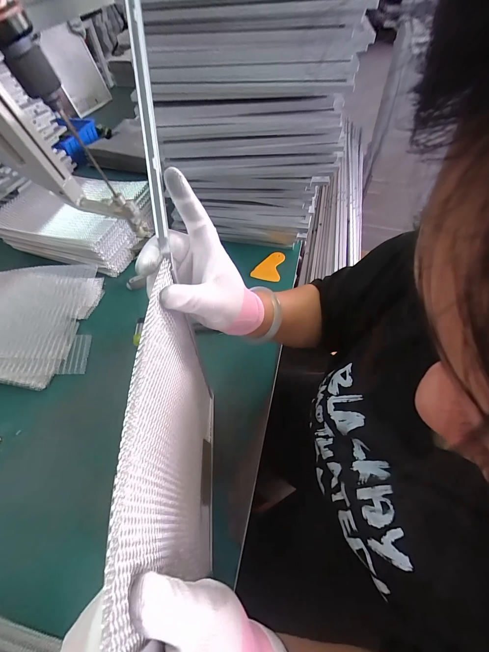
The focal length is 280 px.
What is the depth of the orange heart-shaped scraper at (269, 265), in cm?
71.4
